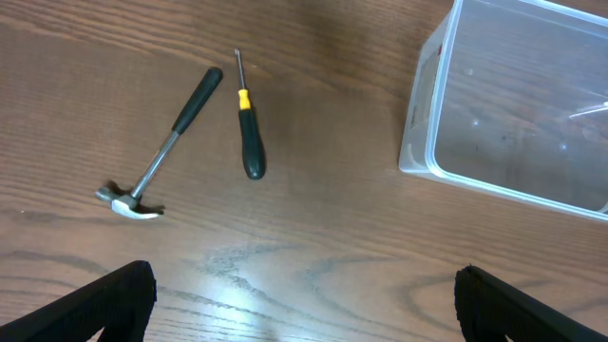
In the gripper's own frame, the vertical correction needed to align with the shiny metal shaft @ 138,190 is 9 centimeters down.
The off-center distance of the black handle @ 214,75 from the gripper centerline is 10 centimeters to the left.
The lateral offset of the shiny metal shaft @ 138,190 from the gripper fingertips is 18 centimeters to the left.
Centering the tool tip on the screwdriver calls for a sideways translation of 6 centimeters to the left.
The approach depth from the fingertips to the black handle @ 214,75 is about 28 centimeters.
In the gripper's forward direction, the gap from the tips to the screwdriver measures 23 centimeters.
